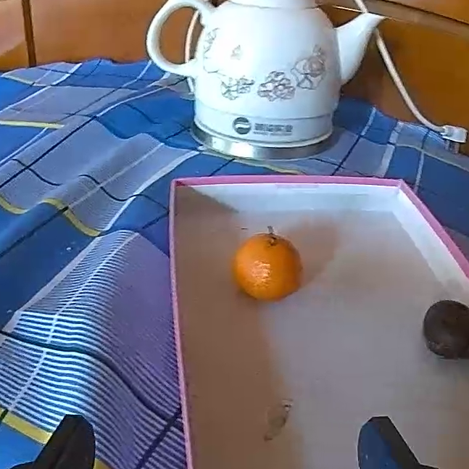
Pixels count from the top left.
- Is the width of the orange at pixel (266, 265) too great for fingers that open to 9 cm?
- no
- Which vertical direction in the frame gets the white teapot-shaped kettle over to the dark fruit at pixel (455, 331)?
- down
- To get to the dark fruit at pixel (455, 331), must the white teapot-shaped kettle move right or left in the picture?
- right
- The dark fruit at pixel (455, 331) stays put; if you carried the orange at pixel (266, 265) there, would you move it right or left across the image?
- right
- Measured from the camera, is the dark fruit at pixel (455, 331) farther or closer than the white teapot-shaped kettle?
- closer
